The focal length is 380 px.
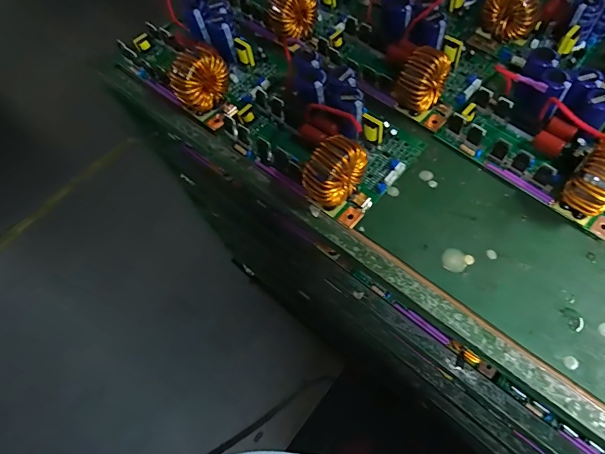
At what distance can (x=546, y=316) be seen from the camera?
312 millimetres

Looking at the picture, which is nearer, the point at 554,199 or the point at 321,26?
the point at 554,199

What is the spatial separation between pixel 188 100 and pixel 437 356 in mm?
405

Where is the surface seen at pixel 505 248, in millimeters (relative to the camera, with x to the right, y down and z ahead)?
(195, 21, 345)

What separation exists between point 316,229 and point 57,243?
49.46 inches

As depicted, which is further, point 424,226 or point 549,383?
point 424,226

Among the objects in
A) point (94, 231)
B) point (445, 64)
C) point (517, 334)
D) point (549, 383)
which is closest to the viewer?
point (549, 383)

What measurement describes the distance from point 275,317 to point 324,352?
0.630 ft

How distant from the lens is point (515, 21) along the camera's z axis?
430mm

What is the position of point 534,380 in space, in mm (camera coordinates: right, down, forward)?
(184, 122, 282)

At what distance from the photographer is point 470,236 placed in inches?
14.01

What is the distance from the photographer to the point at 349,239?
1.190 ft

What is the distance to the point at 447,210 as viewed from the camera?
1.221 feet

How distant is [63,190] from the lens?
144.1cm

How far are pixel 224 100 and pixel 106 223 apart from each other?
1.097 meters

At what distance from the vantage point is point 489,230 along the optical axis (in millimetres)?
356

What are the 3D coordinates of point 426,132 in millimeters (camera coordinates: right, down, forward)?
(143, -108, 418)

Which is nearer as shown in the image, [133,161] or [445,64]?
[445,64]

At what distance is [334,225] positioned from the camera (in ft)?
1.225

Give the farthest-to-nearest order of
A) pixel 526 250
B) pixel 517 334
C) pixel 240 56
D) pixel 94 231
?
pixel 94 231, pixel 240 56, pixel 526 250, pixel 517 334

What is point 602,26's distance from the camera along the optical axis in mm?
418

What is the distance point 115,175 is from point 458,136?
4.223 ft

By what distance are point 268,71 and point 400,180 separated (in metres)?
0.232
